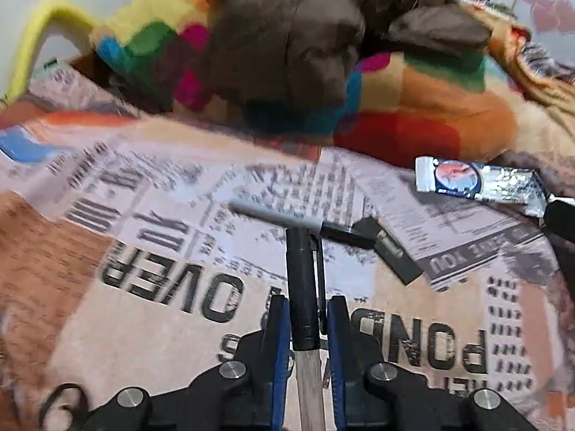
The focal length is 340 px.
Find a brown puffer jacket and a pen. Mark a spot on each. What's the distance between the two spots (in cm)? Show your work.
Brown puffer jacket: at (310, 5), depth ≈ 30.4 cm
Pen: at (341, 234), depth ≈ 29.4 cm
Gap in the image plane ≈ 24.4 cm
Depth gap = 30.4 − 29.4 = 1.0 cm
Distance = √(gap in the image plane² + depth gap²) = √(24.4² + 1.0²) = 24.4 cm
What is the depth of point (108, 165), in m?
0.31
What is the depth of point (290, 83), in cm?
34.2
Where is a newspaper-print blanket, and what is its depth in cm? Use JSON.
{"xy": [78, 248], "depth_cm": 24.3}
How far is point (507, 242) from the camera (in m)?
0.33
